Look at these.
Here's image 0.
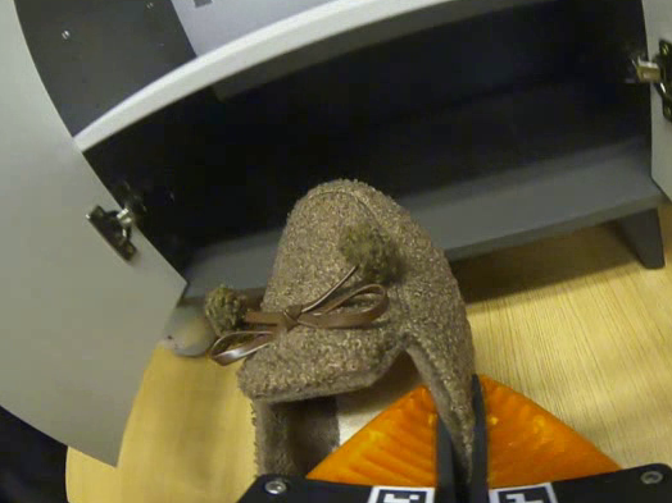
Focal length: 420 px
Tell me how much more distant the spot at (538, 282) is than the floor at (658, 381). 5.4 inches
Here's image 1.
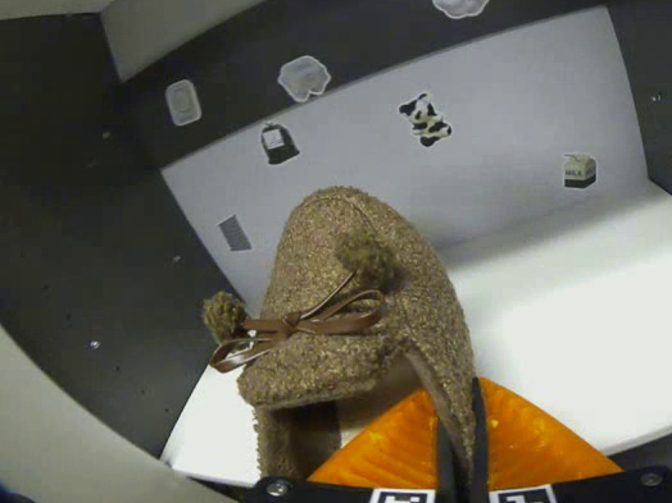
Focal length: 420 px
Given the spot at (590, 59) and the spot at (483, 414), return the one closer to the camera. The spot at (483, 414)
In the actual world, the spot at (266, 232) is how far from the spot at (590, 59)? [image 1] 15.3 inches
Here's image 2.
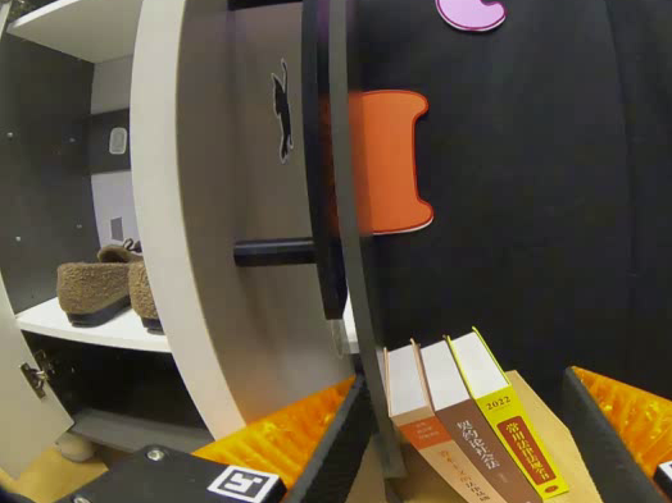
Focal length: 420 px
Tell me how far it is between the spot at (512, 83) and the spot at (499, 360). 28.0 inches
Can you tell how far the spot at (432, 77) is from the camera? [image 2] 29.9 inches
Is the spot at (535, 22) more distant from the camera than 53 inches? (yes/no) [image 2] No
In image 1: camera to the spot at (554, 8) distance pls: 10.3 inches
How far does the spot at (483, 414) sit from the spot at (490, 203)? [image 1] 12.3 inches
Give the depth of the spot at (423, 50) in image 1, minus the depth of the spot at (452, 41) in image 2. -16.8 inches
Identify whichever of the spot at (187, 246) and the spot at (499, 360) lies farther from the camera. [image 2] The spot at (499, 360)
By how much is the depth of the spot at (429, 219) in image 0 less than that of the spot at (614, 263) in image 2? 17.3 inches
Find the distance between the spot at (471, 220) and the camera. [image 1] 15.7 inches
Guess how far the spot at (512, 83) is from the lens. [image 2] 29.4 inches
